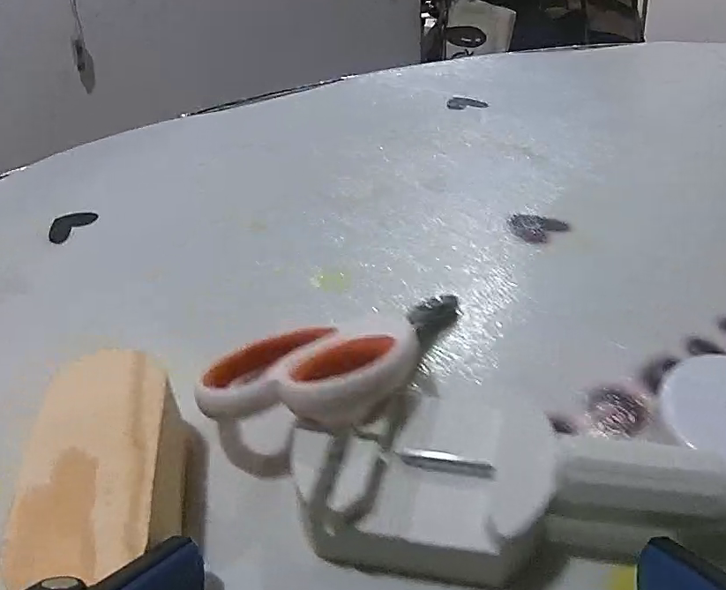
1. Estimate the camera's range to point x=707, y=582.
9.8 centimeters
2. Estimate the camera's range to point x=321, y=284.
25.1 centimeters
3. Estimate the camera's range to point x=490, y=363.
20.8 centimeters
